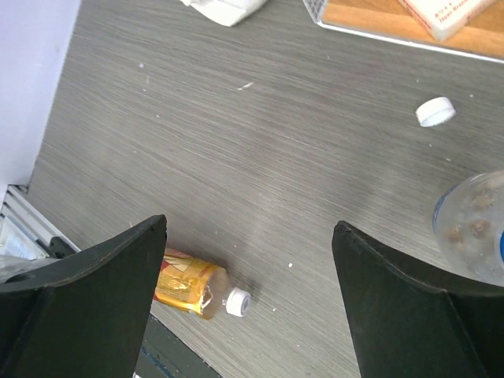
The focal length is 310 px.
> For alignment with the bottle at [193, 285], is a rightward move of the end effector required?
no
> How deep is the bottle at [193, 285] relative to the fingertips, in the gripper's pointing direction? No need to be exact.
approx. 7 centimetres
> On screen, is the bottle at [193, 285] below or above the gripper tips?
below
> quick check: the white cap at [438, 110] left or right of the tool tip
right
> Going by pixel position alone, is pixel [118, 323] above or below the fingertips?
below
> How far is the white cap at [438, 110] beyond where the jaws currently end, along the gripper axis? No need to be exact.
approx. 16 centimetres
